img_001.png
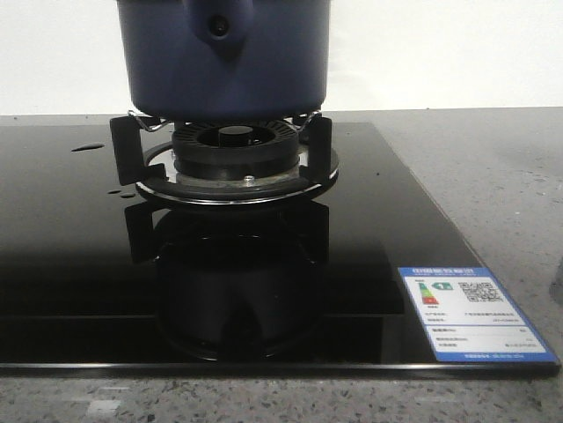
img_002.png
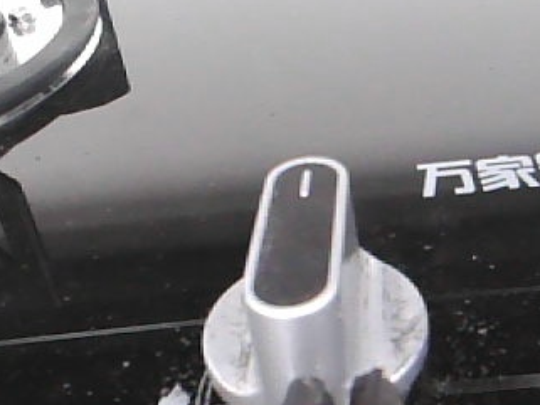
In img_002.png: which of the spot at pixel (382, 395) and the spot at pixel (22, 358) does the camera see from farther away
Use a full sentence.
Of the spot at pixel (382, 395) and the spot at pixel (22, 358), the one sitting further away is the spot at pixel (22, 358).
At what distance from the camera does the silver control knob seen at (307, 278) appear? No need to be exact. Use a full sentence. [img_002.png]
Along the camera's viewing axis, the silver control knob seen at (307, 278) is 142 millimetres out.
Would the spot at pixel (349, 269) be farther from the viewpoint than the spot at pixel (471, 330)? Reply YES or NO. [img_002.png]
NO
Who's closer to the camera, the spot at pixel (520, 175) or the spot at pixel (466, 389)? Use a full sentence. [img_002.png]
From the camera's viewpoint, the closer of the spot at pixel (520, 175) and the spot at pixel (466, 389) is the spot at pixel (466, 389).
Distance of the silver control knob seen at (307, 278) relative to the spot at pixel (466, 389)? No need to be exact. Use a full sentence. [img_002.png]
The distance from the spot at pixel (466, 389) to the silver control knob seen at (307, 278) is 50 millimetres.
